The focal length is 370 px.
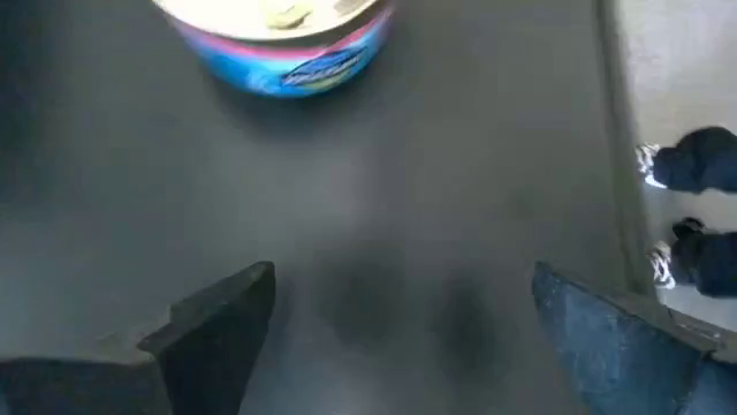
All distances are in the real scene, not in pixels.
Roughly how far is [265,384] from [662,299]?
0.154 meters

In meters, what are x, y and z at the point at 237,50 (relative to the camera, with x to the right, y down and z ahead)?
(-0.036, -0.043, 0.099)

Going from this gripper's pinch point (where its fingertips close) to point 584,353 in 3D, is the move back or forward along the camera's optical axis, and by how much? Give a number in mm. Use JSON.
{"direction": "back", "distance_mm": 25}

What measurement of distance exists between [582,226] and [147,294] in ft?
0.527

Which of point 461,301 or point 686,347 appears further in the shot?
point 461,301

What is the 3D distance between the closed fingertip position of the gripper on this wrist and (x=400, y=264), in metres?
0.026

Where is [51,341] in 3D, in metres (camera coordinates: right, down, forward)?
(-0.102, 0.042, 0.118)

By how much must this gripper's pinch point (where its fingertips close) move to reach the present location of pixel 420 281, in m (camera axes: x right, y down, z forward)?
(0.008, 0.007, 0.026)

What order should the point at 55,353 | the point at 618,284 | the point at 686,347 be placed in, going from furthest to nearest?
the point at 618,284 > the point at 55,353 > the point at 686,347

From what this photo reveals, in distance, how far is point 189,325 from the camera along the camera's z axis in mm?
66

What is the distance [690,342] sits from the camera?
0.199 feet

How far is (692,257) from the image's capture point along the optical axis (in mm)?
137

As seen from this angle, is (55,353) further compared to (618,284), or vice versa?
(618,284)

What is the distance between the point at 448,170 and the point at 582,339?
76 mm

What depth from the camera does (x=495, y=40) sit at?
0.509ft

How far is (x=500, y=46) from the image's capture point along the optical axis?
0.508ft

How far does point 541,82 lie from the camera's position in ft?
0.507

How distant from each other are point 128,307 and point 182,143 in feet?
0.191

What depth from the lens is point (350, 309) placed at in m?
0.130

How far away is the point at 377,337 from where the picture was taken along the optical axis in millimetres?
130

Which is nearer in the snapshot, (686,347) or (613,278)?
(686,347)

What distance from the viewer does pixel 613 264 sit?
0.476 ft

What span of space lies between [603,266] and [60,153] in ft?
0.666

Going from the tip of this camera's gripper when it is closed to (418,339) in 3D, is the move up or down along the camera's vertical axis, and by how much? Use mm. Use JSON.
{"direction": "down", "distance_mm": 26}

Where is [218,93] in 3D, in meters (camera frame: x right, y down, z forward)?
(-0.057, -0.043, 0.137)

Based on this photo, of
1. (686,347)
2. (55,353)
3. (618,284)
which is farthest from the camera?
(618,284)

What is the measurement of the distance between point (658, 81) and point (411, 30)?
11.1 centimetres
